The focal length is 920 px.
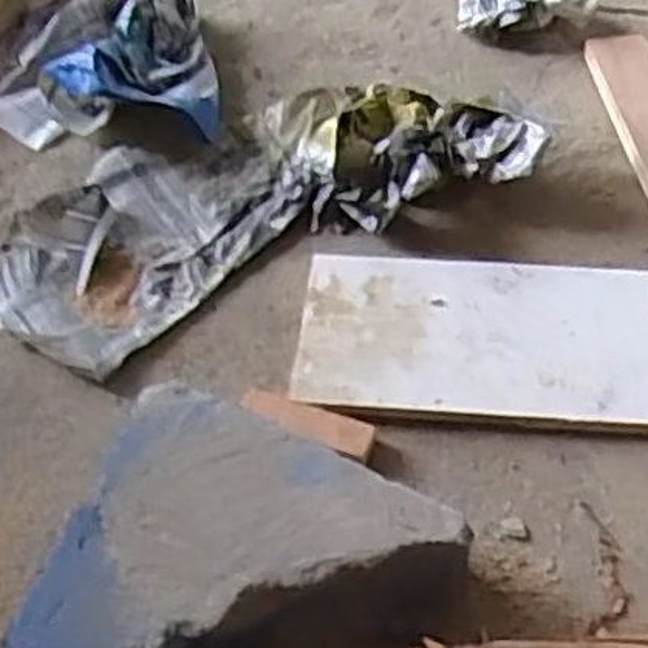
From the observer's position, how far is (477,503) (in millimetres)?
630

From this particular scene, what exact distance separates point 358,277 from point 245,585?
277 millimetres

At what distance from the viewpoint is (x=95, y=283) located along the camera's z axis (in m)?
0.75

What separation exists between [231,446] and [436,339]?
19.0cm

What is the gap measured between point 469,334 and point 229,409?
0.652 ft

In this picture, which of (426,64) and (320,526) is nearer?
(320,526)

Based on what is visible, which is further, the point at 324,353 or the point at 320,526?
the point at 324,353

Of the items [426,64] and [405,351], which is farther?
[426,64]

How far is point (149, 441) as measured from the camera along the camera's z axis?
593 mm

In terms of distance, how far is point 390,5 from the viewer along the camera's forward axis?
3.058 feet

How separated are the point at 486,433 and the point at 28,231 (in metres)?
0.40

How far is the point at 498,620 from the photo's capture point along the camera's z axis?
58.2cm

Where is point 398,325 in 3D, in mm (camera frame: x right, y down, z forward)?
(57, 2, 700)

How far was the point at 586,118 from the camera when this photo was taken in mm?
823

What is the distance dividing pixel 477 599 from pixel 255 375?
23.6 centimetres

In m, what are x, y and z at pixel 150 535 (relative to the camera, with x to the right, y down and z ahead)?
(-0.103, 0.128, 0.558)

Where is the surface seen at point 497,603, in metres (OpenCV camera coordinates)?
(0.114, 0.184, 0.591)

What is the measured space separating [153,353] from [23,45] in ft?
1.16

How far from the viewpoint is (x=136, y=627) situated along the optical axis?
526mm

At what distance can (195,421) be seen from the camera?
597 millimetres

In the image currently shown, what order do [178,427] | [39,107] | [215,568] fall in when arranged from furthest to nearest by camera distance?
[39,107] > [178,427] > [215,568]

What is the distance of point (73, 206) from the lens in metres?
0.78

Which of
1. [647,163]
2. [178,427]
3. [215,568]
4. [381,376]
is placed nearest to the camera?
[215,568]
